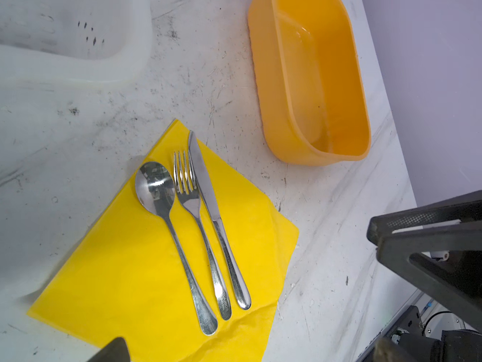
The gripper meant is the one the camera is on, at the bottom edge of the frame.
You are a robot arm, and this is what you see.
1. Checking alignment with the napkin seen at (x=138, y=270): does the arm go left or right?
For alignment with the napkin seen at (x=138, y=270), the direction of travel is left.
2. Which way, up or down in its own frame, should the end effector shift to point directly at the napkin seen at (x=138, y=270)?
In the gripper frame, pointing straight at the napkin seen at (x=138, y=270) requires the gripper to move down.
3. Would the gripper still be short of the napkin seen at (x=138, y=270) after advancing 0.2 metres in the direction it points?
no
